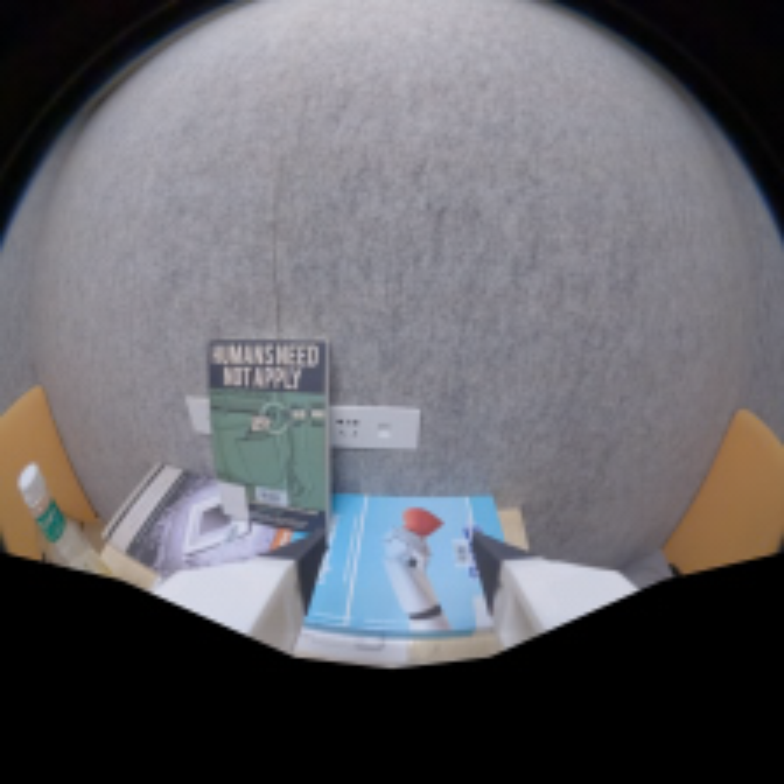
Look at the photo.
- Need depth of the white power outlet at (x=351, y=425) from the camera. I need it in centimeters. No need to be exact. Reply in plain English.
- Around 33 cm.
